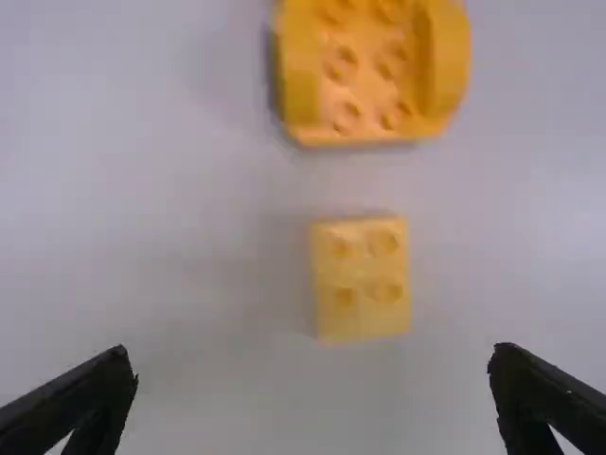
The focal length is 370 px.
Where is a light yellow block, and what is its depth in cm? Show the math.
Position in the image: (358, 255)
Opposite edges: (357, 219), (365, 337)
Apparent size = sqrt((365 - 357)^2 + (337 - 219)^2) = 118 px
Physical size: about 4.4 cm
Distance from the camera = focal length * physical size / apparent size = 370 * 4.4 / 118 = 13.8 cm
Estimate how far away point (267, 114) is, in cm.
13.7
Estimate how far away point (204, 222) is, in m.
0.14
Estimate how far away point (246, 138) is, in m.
0.14
